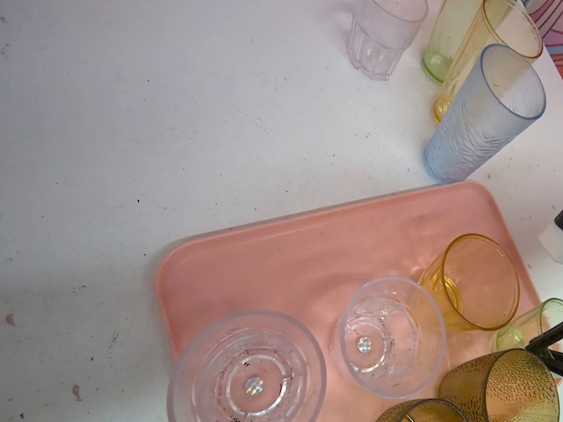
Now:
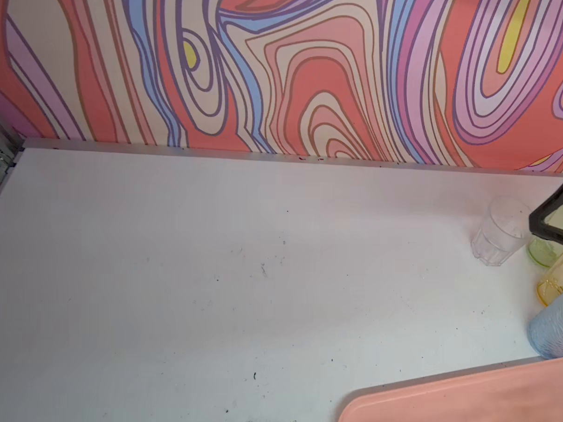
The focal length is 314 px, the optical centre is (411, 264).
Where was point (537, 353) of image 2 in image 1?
[434, 180]
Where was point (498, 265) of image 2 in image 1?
[385, 78]
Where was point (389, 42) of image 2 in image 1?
out of view
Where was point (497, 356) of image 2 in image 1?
[387, 185]
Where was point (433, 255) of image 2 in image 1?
[293, 61]
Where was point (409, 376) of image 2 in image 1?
[269, 215]
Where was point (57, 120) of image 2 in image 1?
out of view
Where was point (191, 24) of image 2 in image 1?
out of view
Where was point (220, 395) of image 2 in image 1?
out of view
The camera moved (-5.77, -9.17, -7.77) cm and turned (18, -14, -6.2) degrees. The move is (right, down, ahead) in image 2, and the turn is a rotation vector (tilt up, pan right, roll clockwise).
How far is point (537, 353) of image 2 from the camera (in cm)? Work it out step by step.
In image 1: (434, 180)
Lens distortion: small, but non-square pixels can throw off triangulation
Depth ≈ 48.1 cm
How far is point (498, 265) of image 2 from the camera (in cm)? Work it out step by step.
In image 1: (385, 78)
Lens distortion: small, but non-square pixels can throw off triangulation
Depth ≈ 55.2 cm
